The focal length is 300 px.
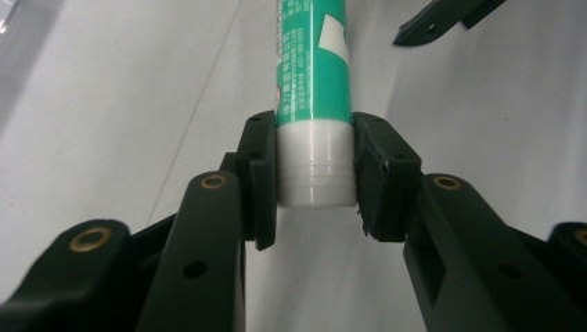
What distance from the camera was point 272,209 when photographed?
7.7 centimetres

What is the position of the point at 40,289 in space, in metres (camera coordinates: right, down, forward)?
(-0.039, 0.019, 0.046)

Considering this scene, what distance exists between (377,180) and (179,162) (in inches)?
4.05

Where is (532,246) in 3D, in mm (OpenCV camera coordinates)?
(52, 18, 65)

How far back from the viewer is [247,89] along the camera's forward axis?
0.497 feet

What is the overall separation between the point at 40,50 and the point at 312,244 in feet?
0.562

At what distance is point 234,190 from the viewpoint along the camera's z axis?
2.78 inches

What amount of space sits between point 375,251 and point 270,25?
125 millimetres

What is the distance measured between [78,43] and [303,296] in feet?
0.563

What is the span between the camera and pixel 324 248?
0.137 meters

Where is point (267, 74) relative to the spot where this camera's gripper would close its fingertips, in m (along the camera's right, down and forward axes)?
(-0.018, -0.042, 0.045)

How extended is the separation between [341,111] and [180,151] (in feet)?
0.301

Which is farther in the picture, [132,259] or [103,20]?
[103,20]

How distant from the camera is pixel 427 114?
0.487ft

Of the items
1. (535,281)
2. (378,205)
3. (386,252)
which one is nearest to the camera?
(535,281)

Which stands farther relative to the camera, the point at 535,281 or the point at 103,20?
the point at 103,20

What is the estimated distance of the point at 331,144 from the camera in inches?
3.23

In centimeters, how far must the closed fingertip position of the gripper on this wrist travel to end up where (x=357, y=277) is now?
6.6

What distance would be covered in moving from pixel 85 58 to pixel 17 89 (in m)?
0.037

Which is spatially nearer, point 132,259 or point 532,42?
point 132,259

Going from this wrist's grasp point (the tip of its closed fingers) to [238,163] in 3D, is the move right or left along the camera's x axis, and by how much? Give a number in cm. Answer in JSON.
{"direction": "left", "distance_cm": 1.8}

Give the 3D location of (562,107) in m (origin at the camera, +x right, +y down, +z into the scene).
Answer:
(0.134, -0.029, 0.149)

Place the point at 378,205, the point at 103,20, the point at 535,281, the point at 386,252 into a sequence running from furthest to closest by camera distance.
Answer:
the point at 103,20, the point at 386,252, the point at 378,205, the point at 535,281

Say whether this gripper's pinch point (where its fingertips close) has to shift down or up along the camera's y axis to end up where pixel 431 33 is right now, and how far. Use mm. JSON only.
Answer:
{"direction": "up", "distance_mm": 37}

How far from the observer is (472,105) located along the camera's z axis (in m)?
0.149

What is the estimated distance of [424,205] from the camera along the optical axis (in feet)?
0.230

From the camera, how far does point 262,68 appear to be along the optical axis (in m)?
0.153
